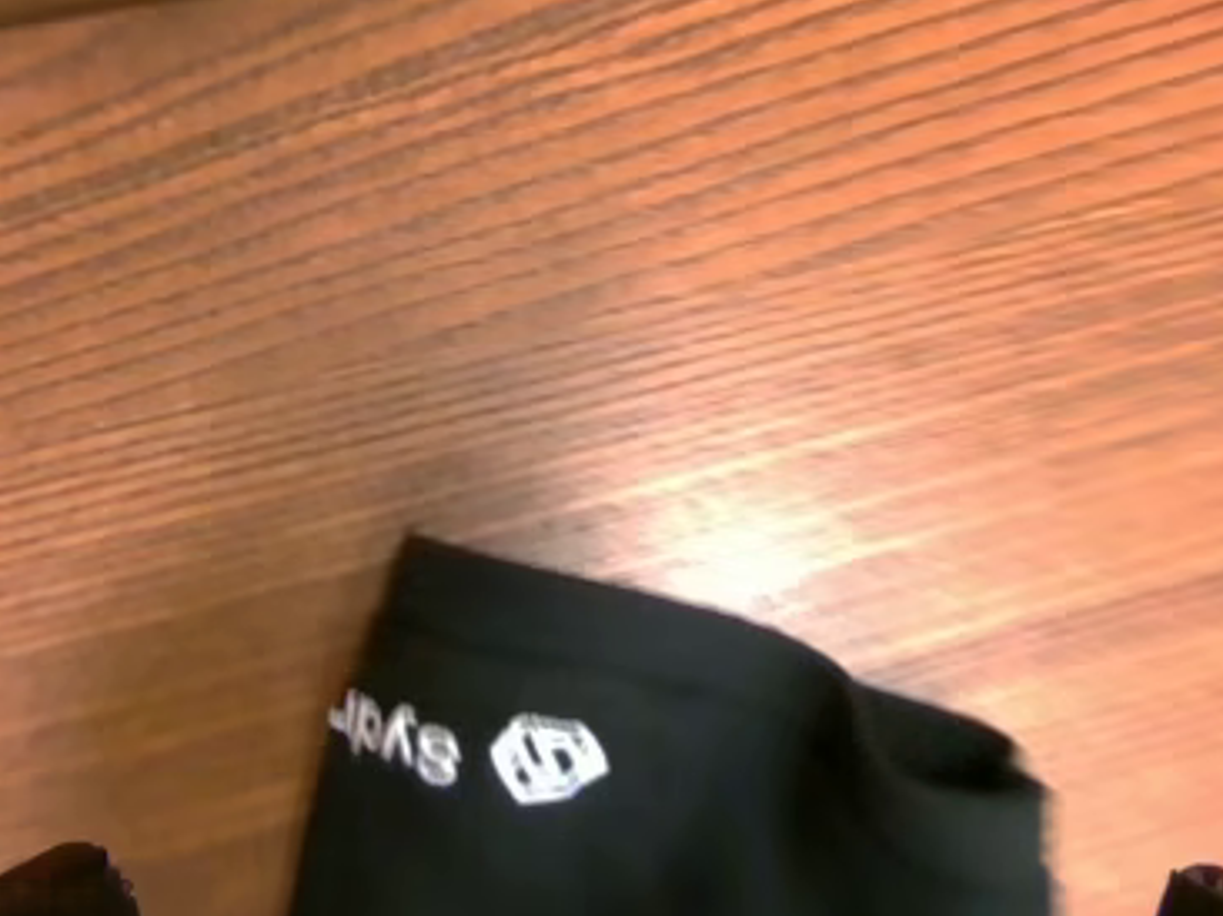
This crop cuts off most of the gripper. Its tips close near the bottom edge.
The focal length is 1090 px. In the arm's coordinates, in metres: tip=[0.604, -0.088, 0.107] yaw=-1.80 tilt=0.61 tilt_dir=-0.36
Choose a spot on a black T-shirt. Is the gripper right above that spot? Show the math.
Black T-shirt: at (673, 904)
Spot straight below the gripper: (585, 791)
Gap right in the image ≈ 0.016 m
Gap up in the image ≈ -0.020 m
Image right, in the arm's axes = (cos(yaw), sin(yaw)) = (cos(-1.80), sin(-1.80)) = (-0.227, -0.974)
Image up, in the arm's axes = (-sin(yaw), cos(yaw)) = (0.974, -0.227)
Move = gap right · image right + gap up · image up = 0.016 · (-0.227, -0.974) + (-0.020) · (0.974, -0.227) = (-0.023, -0.011) m
Goal = tip + move = (0.604, -0.088) + (-0.023, -0.011) = (0.581, -0.099) m
Length of the move = √((-0.023)² + (-0.011)²) = 0.025 m
Lined up (within 0.02 m)? 0.025 ≥ 0.02, so no
